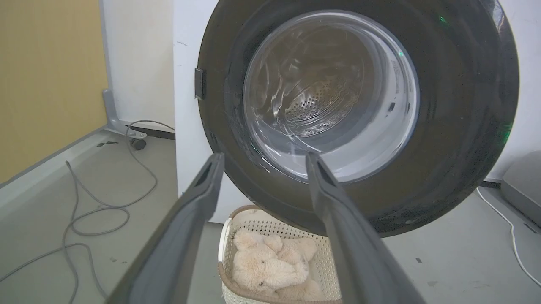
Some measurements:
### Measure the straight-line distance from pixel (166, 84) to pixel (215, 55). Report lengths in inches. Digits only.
27.7

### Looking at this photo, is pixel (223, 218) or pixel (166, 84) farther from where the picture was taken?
pixel (166, 84)

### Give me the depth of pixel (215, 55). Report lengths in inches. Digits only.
15.5

